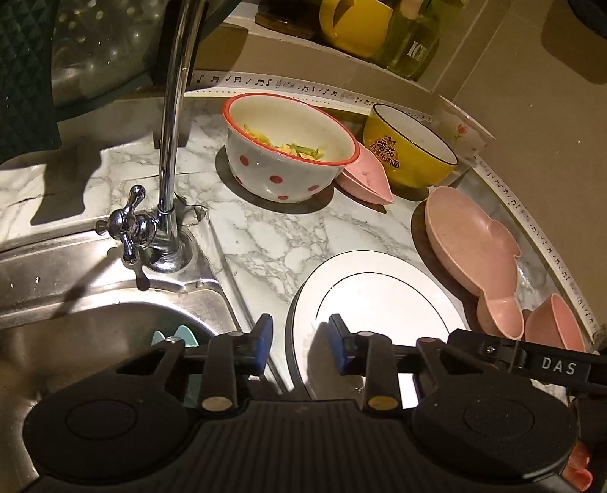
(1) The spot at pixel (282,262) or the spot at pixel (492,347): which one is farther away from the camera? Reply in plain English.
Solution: The more distant is the spot at pixel (282,262).
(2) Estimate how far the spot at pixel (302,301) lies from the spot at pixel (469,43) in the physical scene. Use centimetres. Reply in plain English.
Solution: Around 48.3 centimeters.
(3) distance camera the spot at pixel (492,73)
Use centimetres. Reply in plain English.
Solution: It's about 33.5 centimeters away.
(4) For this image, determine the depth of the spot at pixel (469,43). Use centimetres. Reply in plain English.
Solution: The depth is 30.6 centimeters.
